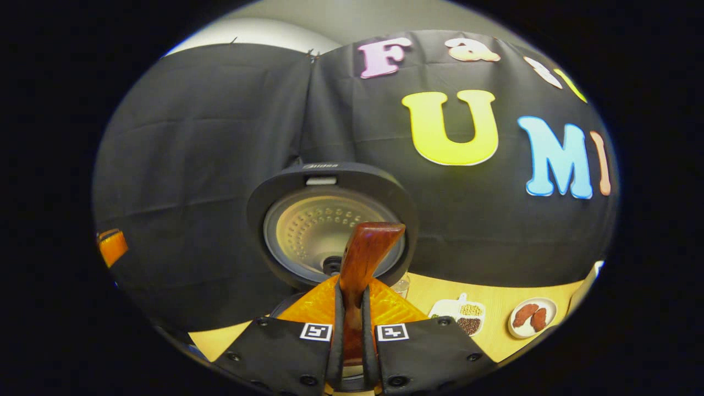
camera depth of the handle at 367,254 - 9.7 cm
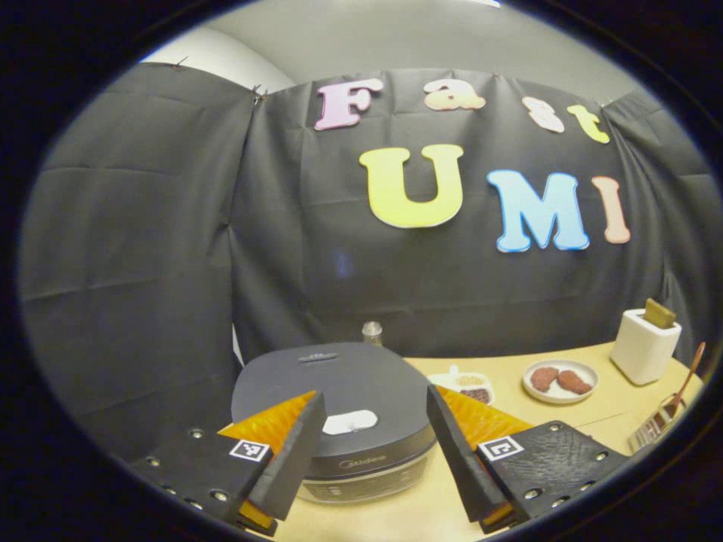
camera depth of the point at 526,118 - 58.4 cm
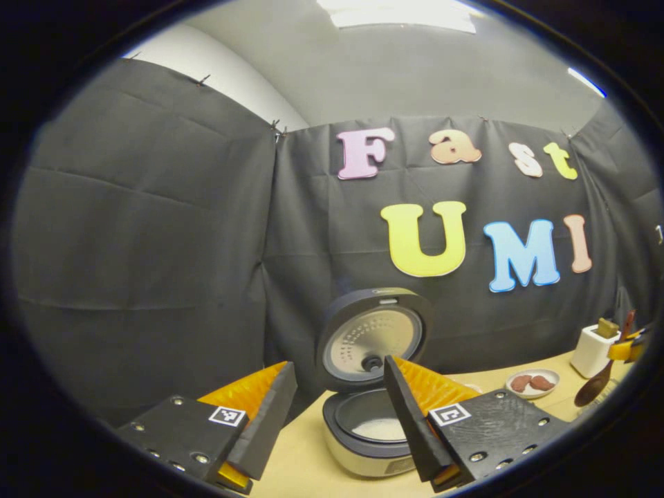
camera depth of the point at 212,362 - 61.7 cm
